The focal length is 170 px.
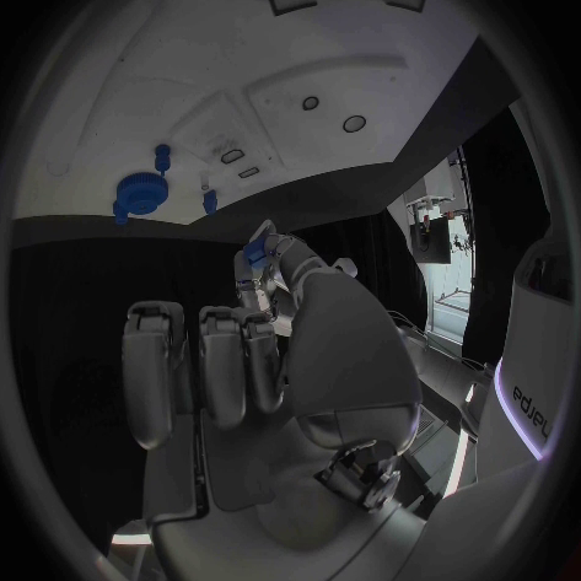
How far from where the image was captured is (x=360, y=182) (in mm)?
279

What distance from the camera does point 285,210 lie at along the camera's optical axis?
39.1 cm

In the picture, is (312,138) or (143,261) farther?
(143,261)

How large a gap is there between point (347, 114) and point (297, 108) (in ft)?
0.145

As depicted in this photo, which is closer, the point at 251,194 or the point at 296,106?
the point at 296,106

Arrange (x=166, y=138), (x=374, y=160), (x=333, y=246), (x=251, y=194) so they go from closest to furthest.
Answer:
(x=166, y=138) → (x=374, y=160) → (x=251, y=194) → (x=333, y=246)

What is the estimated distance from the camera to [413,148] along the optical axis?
16.0 centimetres

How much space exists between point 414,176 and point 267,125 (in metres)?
0.311

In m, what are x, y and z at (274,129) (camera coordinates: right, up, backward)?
(-0.013, 0.113, -0.117)

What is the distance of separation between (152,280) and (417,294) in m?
1.833

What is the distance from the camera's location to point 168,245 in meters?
0.613

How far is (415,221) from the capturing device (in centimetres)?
136.3

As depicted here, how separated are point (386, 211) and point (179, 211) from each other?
1.497m

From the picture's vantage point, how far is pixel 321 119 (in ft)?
0.365

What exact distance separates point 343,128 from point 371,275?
120.7cm

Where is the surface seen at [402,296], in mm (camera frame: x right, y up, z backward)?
(950, -42, -1215)

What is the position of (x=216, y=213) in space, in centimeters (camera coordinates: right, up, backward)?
(-14.7, 12.5, -29.6)

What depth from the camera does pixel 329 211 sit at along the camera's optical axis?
1.557 feet

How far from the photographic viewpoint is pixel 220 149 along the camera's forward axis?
0.401ft

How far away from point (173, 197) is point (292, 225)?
0.437 meters

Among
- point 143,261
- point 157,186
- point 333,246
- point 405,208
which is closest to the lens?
point 157,186

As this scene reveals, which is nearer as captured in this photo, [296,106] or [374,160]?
[296,106]

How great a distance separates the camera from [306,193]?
0.997 feet
